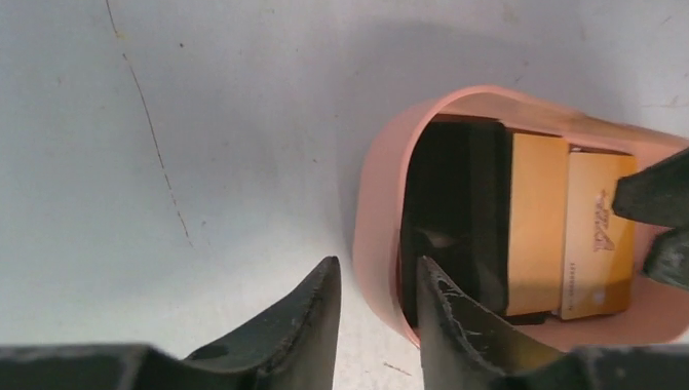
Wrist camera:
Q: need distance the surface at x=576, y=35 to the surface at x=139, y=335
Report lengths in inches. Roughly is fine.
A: 10 inches
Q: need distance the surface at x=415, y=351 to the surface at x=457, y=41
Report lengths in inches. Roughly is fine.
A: 6 inches
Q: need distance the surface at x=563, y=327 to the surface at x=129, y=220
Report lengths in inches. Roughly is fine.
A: 8 inches
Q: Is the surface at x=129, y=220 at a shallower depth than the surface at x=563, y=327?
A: yes
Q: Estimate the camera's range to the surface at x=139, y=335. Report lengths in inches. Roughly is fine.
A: 6 inches
